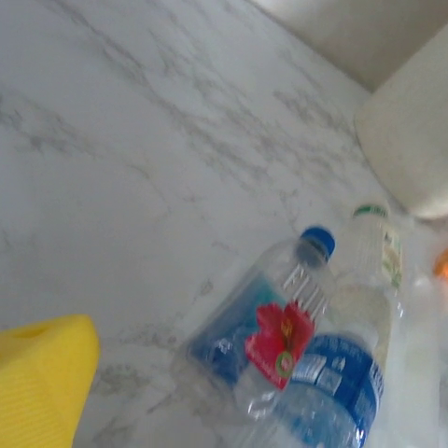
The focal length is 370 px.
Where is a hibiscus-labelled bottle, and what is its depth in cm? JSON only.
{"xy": [250, 347], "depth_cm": 19.7}
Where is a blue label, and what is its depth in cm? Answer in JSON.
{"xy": [335, 366], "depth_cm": 22.2}
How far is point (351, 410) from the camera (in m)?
0.208
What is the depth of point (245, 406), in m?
0.194
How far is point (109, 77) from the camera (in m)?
0.283
